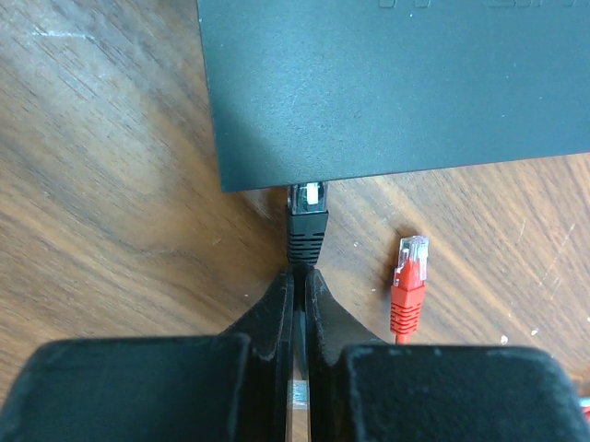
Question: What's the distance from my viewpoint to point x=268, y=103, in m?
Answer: 0.092 metres

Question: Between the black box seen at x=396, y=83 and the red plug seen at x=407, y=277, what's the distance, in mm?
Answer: 82 millimetres

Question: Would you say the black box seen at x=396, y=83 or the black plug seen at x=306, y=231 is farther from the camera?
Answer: The black plug

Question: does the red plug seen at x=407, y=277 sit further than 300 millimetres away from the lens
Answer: No

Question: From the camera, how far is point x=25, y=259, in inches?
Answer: 4.9 inches

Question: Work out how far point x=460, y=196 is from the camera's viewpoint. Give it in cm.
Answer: 15.3 centimetres

